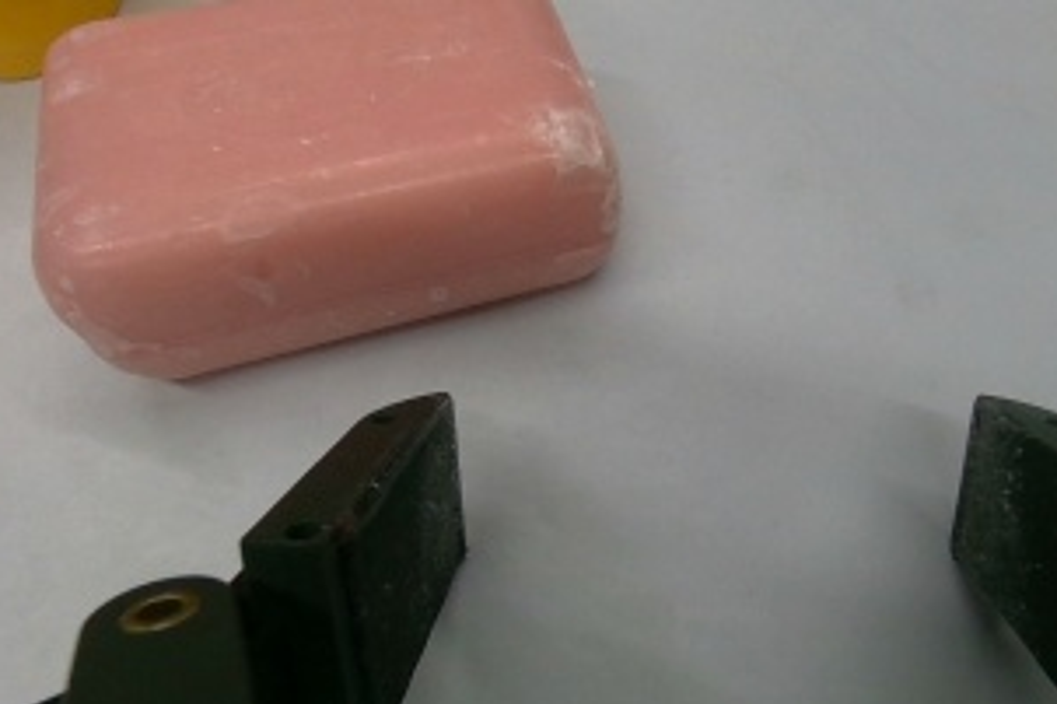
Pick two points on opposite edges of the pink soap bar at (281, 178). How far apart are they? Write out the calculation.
Physical size: about 7.5 cm
Endpoints: (35, 214), (603, 133)
Size in the image = sqrt((603 - 35)^2 + (214 - 133)^2) = 574 px
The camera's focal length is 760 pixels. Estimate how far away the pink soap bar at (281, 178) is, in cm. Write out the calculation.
Depth = focal length * physical size / size in the image = 760 * 7.5 / 574 = 9.9 cm
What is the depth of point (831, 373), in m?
0.121
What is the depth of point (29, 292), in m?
0.126
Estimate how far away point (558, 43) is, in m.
0.114
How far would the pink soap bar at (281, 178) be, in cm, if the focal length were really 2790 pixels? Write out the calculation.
Depth = focal length * physical size / size in the image = 2790 * 7.5 / 574 = 36.5 cm
